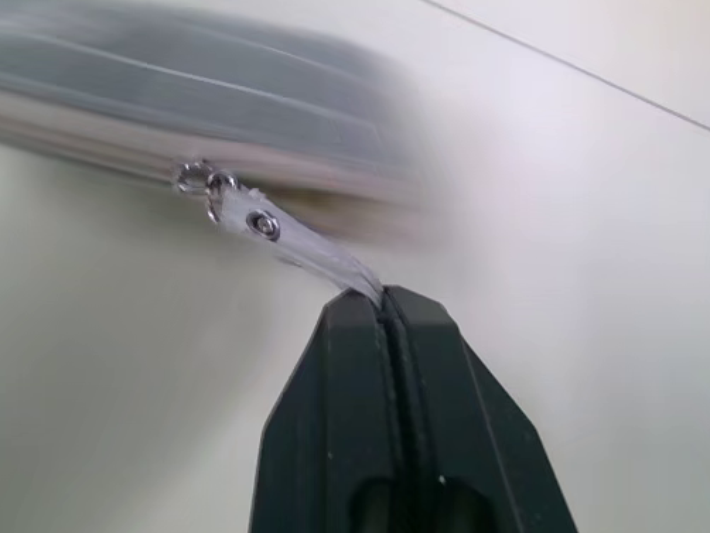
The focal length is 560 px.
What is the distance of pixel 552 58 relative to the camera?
0.245m

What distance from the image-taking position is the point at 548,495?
0.060 metres

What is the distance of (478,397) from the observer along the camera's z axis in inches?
2.60

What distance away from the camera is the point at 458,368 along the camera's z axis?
0.227ft

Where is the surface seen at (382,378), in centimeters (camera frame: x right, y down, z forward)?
(0.3, 1.4, 6.9)

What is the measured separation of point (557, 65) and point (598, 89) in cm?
2.0

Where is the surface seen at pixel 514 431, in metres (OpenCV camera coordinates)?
(0.018, 0.019, 0.064)

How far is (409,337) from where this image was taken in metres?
0.075

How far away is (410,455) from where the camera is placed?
0.207ft

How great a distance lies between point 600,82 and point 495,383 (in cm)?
21.7

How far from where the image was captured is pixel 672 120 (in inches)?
9.47

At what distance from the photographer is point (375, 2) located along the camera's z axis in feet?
0.795

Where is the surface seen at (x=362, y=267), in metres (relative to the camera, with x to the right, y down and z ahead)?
(0.001, 0.000, 0.096)

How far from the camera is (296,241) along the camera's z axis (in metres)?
0.097
